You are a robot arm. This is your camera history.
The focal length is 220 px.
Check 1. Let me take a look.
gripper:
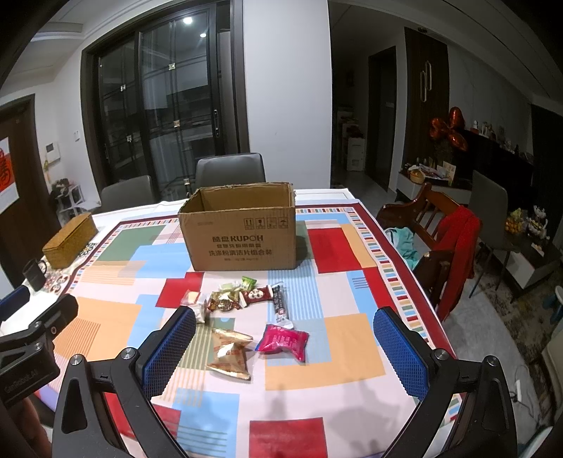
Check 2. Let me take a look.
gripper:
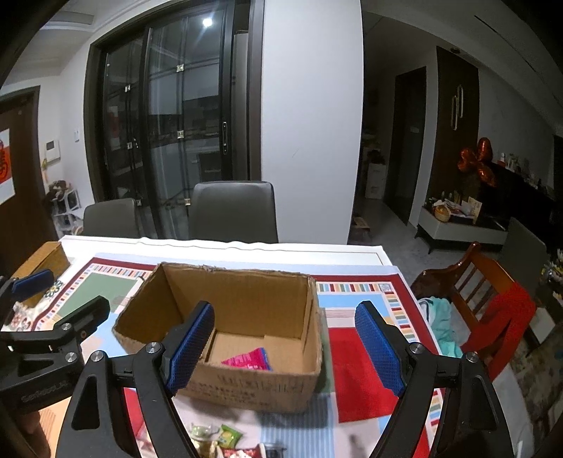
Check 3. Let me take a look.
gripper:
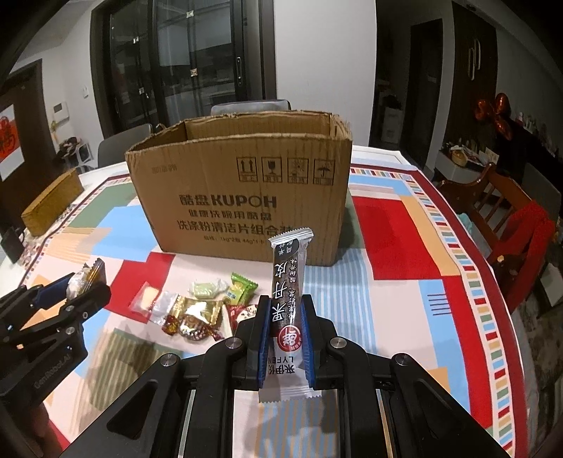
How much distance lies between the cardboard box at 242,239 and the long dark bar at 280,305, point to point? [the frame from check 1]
About 0.144 meters
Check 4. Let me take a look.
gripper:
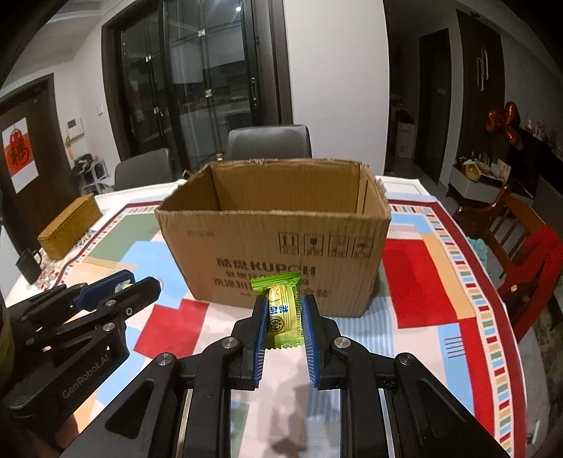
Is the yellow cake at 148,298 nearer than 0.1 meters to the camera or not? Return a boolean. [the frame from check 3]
False
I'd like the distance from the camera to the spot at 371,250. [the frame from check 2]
About 0.615 meters
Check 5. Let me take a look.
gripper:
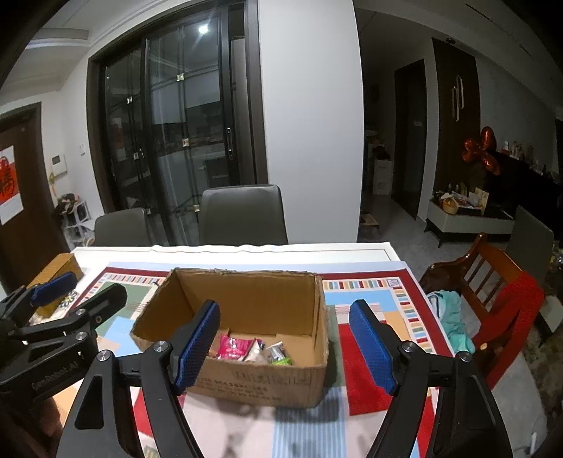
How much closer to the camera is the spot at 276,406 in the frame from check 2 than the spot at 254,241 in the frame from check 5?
0.690 meters
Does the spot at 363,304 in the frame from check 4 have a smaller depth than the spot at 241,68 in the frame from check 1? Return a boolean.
True
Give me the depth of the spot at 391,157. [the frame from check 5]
About 2.922 meters
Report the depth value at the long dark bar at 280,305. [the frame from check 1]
About 0.364 meters
